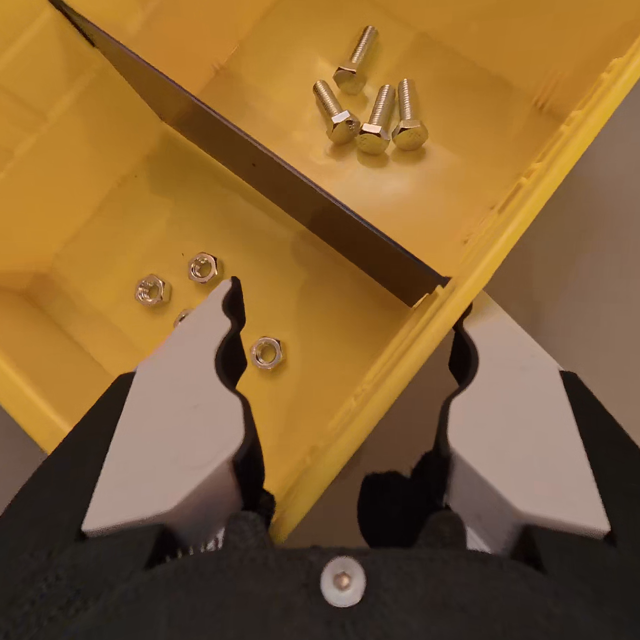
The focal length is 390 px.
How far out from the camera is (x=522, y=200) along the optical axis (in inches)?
4.29

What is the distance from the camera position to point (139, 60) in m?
0.15

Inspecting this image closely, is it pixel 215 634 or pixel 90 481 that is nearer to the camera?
pixel 215 634

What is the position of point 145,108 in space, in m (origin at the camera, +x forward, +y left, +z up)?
(0.214, 0.093, 0.115)

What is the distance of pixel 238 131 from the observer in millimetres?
147

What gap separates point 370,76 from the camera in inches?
8.41

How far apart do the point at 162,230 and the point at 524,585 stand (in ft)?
0.74

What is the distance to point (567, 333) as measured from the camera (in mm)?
179

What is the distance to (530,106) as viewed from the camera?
195 mm

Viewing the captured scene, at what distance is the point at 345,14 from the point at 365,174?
0.10m

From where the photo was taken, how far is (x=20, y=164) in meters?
0.19

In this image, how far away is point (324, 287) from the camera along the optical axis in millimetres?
203

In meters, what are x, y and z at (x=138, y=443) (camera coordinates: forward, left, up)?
(0.075, 0.033, -0.023)

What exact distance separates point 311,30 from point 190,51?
0.229 ft

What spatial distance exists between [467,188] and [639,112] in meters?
0.10

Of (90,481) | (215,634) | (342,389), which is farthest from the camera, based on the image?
(342,389)

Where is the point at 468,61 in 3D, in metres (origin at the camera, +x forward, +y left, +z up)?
(0.204, -0.083, 0.142)

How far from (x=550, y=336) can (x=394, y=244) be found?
10.5 cm

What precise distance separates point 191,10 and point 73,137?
0.291 feet

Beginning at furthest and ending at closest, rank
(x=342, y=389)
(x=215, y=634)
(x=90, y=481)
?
(x=342, y=389) → (x=90, y=481) → (x=215, y=634)

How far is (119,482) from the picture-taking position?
0.223 feet
